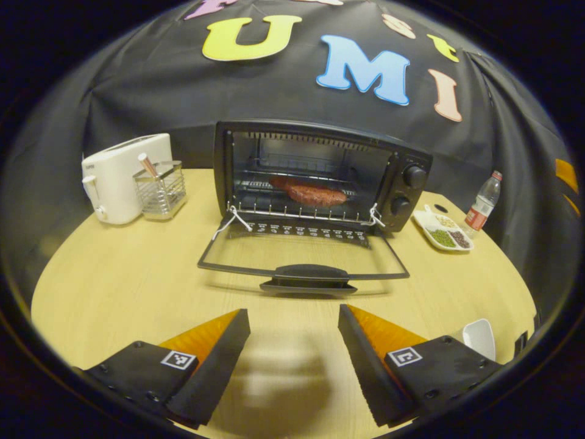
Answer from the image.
Need to know if pixel (246,283) is further from the camera than pixel (319,360). True or false?
=> True.
Compare the black electric oven at (410,167) with pixel (385,233): which one is closer to the camera?
=> The black electric oven at (410,167).
Give the depth of pixel (448,262) relative to the camera.
=> 30.6 cm.
How far away does pixel (177,204) sit from the point where this was shot?
=> 36.8 cm.
Identify the one closer to the camera: pixel (437,173) or pixel (425,342).
=> Pixel (425,342).
